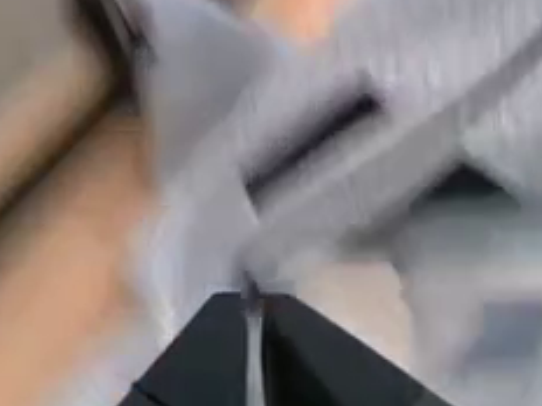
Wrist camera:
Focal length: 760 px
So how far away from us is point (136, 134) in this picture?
373 mm.
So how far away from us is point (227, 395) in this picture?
73 mm.
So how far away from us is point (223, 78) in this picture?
357 mm.
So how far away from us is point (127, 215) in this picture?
357 mm.
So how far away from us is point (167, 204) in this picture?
352 mm.
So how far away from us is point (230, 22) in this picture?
366 mm.
